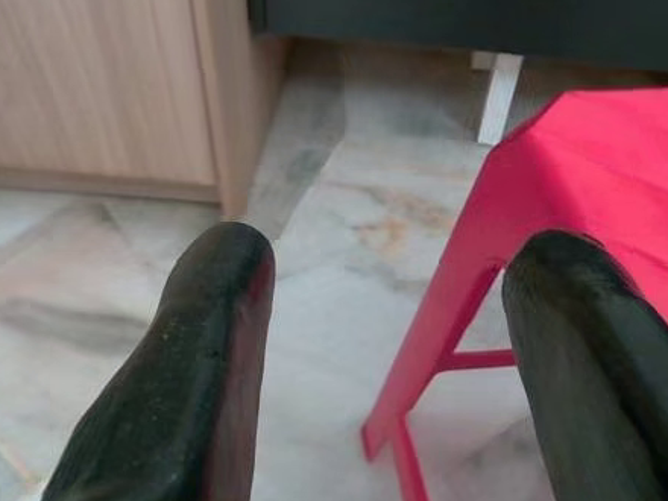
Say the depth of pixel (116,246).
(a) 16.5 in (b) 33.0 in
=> (b)
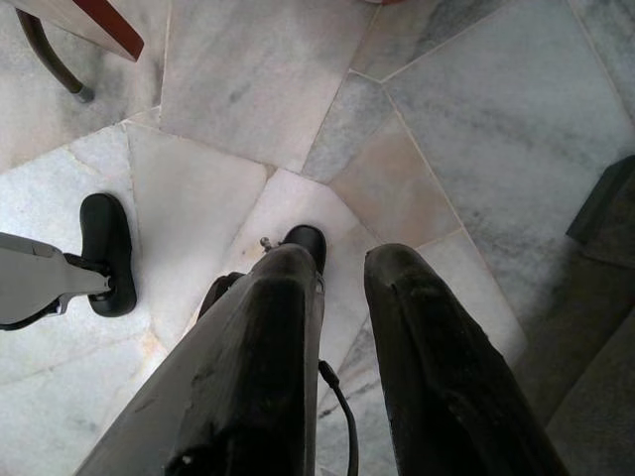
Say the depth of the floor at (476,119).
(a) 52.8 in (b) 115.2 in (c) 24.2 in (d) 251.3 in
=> (c)
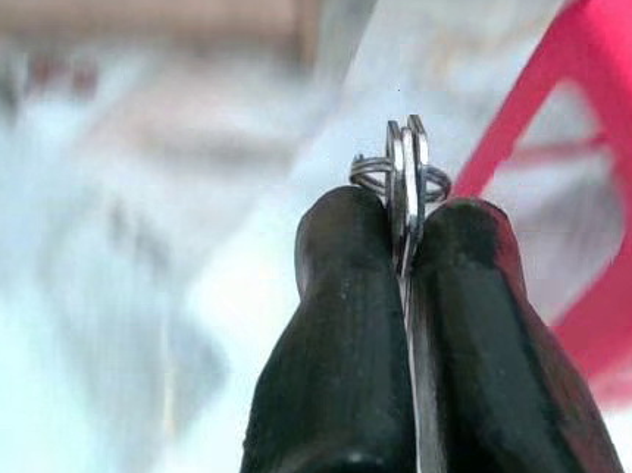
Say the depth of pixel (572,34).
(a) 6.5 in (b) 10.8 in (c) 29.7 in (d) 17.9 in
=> (d)
